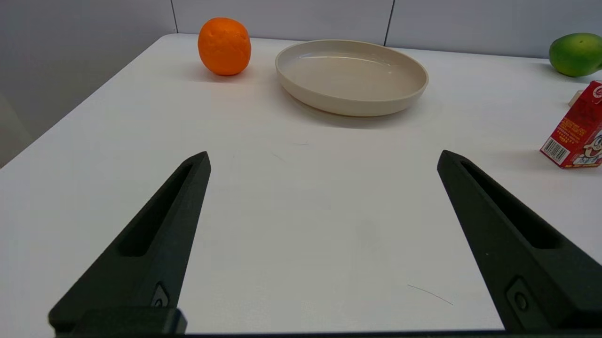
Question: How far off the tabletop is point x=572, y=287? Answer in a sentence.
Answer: Its height is 0.140 m.

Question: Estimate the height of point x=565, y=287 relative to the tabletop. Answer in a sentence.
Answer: It's 0.140 m up.

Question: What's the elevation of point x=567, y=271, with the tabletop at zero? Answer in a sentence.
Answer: It's 0.140 m up.

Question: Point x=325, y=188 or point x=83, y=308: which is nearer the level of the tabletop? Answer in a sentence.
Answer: It's point x=325, y=188.

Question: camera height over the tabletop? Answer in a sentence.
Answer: It's 0.199 m up.

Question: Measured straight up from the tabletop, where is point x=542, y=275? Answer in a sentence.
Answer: Its height is 0.138 m.

